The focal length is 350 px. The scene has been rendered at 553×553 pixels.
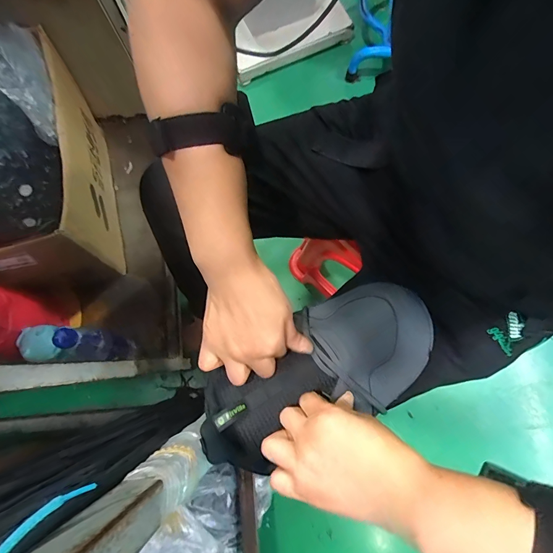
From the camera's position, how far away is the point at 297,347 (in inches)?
13.45

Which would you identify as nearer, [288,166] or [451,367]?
[451,367]

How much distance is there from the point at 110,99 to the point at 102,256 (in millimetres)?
393

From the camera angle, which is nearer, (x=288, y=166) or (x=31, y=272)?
(x=288, y=166)

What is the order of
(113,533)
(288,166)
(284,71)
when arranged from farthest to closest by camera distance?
(284,71), (288,166), (113,533)

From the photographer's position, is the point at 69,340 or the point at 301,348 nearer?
the point at 301,348

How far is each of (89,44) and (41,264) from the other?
418 millimetres

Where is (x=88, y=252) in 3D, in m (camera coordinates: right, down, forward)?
(-0.336, -0.042, 0.632)

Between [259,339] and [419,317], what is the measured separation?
0.546 ft

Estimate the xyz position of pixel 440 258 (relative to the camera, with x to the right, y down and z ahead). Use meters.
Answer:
(0.180, -0.019, 0.375)

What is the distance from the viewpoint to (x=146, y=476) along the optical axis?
0.25m

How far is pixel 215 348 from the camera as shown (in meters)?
0.32

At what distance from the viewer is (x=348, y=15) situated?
0.99 m

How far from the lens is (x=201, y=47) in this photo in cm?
22.8

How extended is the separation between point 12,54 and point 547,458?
4.073 feet

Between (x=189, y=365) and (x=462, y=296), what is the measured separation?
61.0 cm

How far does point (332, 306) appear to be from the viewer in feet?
1.36

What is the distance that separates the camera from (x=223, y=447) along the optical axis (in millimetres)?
363

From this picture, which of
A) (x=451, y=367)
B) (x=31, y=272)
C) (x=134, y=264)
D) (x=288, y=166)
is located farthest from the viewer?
(x=134, y=264)

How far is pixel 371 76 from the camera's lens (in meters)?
1.02

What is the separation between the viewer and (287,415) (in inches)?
12.56

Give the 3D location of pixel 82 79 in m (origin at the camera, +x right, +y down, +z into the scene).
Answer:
(-0.399, -0.406, 0.732)

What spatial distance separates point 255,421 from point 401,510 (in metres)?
0.16
